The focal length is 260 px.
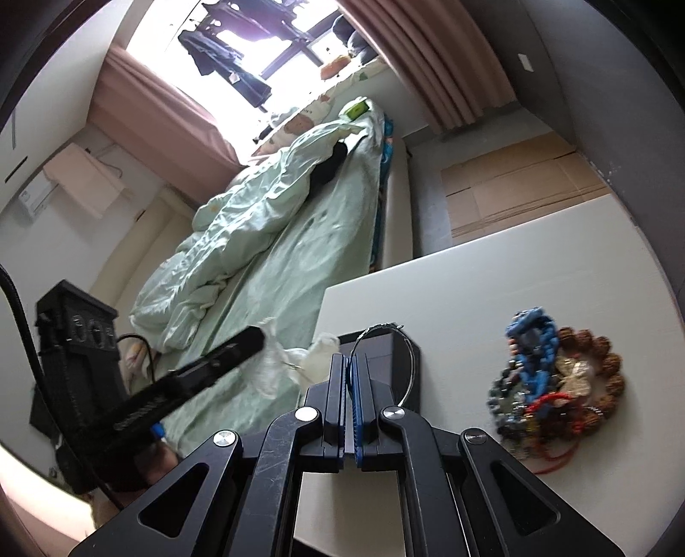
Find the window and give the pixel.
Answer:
(257, 47)

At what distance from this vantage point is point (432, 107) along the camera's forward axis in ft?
3.83

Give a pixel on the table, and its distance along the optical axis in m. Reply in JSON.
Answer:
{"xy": [492, 300], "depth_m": 0.229}

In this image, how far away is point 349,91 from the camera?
49.56 inches

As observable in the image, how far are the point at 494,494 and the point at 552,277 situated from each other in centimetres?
22.9

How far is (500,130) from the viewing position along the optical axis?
1.04m

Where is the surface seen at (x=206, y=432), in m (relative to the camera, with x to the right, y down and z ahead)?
(-0.286, 0.282, 0.433)

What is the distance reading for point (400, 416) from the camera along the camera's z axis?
0.08 metres

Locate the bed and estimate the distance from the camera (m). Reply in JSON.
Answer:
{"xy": [300, 240], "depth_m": 0.622}

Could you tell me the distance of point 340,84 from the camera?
123.1cm

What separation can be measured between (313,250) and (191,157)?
74.12 inches

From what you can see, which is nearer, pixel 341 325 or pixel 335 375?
pixel 335 375

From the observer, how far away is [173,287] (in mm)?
1100

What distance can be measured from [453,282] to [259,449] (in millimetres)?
258

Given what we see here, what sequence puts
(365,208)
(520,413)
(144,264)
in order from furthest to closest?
(144,264) > (365,208) > (520,413)

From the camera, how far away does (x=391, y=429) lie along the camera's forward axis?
0.07 meters

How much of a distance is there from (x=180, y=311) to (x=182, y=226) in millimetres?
1685

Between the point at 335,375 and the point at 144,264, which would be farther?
the point at 144,264

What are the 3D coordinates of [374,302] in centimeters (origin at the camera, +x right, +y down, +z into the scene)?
(3.7, 0.9, 33.6)

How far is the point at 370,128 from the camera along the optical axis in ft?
3.01
